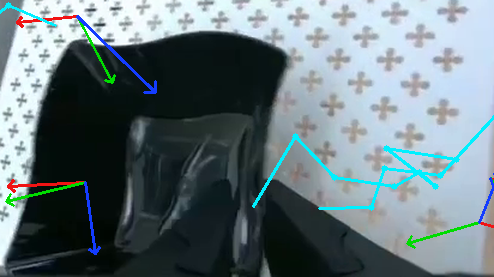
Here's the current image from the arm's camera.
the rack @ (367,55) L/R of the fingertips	Right
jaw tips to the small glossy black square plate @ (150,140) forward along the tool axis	3cm
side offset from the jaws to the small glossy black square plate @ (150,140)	Left: 3cm
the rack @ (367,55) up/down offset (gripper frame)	Up: 4cm
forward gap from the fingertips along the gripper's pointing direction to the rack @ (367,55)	3cm
